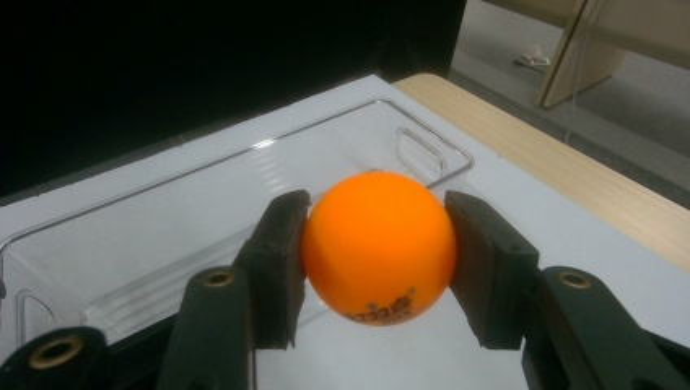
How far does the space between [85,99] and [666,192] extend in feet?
6.50

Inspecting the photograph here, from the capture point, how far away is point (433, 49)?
1.31 meters

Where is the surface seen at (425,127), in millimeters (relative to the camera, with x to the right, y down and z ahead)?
(58, -48, 254)

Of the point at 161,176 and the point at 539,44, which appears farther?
the point at 539,44

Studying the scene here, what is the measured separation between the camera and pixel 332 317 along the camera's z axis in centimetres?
22.9

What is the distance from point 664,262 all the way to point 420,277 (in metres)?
0.28

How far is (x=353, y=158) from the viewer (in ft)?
1.02

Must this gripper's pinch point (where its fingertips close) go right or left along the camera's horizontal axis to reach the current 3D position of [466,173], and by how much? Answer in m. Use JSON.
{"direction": "right", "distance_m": 0.067}

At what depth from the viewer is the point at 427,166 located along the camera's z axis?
280 mm

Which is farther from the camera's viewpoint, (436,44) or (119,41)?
(436,44)

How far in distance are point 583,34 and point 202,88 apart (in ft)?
4.77

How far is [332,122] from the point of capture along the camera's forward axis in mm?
266

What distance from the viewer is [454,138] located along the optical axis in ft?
1.19

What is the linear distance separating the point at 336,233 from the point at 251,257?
0.02 metres

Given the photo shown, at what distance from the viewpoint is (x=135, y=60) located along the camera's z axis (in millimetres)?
1126

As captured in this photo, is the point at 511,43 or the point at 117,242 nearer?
the point at 117,242

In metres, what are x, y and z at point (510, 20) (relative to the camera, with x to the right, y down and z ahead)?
(1.084, -1.143, 2.298)

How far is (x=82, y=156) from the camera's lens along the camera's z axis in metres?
1.24

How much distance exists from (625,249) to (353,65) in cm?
134.8

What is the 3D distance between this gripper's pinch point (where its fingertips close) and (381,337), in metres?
0.14

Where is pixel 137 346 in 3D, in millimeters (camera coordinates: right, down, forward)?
(-36, 27, 62)

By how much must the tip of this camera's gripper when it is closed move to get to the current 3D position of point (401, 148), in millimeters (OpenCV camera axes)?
(38, -45, 180)

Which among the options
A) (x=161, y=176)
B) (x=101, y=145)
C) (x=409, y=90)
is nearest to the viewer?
(x=161, y=176)

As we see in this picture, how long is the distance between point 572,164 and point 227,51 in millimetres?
1195

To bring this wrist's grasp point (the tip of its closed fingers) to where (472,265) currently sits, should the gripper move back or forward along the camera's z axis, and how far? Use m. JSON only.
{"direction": "back", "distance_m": 0.033}

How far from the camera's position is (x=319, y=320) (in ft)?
0.74

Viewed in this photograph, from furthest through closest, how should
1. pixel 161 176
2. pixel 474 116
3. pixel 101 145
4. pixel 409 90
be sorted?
1. pixel 101 145
2. pixel 409 90
3. pixel 474 116
4. pixel 161 176
